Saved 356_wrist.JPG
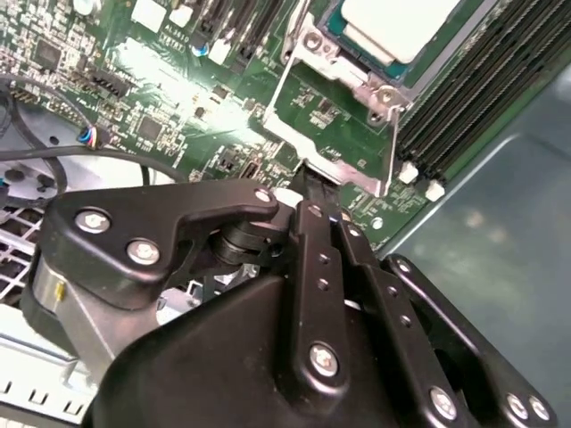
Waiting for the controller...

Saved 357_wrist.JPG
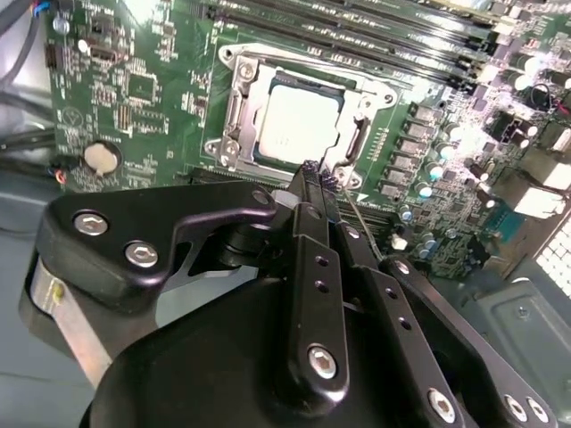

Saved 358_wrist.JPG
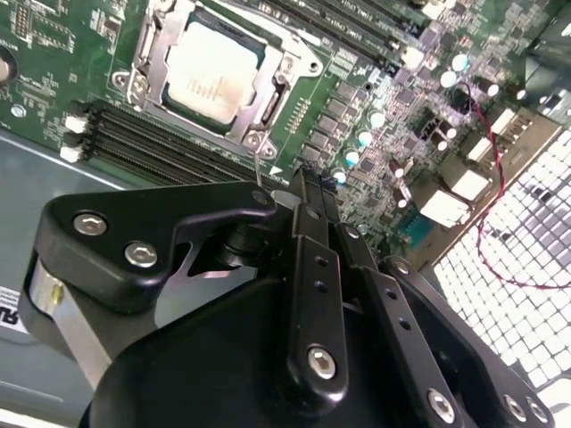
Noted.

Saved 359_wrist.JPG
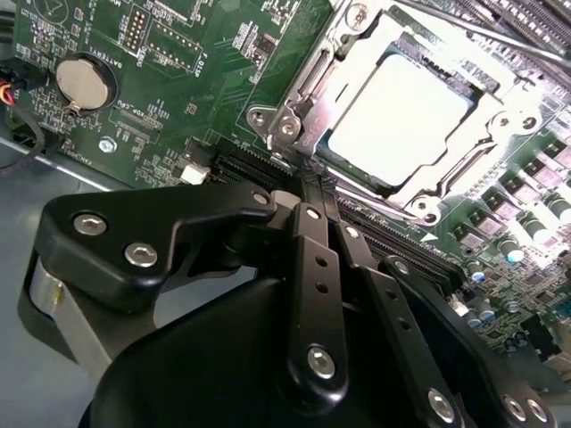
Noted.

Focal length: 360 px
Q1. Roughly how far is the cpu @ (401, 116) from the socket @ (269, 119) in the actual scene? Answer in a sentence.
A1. The socket @ (269, 119) lies at a distance from the cpu @ (401, 116) of about 5.2 centimeters.

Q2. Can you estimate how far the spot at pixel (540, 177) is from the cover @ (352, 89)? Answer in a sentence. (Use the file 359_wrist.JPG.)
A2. The cover @ (352, 89) and the spot at pixel (540, 177) sit about 8.9 centimeters from each other.

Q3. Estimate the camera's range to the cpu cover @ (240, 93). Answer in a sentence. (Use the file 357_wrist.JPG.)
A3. The image puts the cpu cover @ (240, 93) at a depth of 19.7 centimeters.

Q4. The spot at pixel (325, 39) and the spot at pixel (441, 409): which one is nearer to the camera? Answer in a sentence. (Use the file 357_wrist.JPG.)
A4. The spot at pixel (325, 39) and the spot at pixel (441, 409) differ in depth, and the closer of them is the spot at pixel (441, 409).

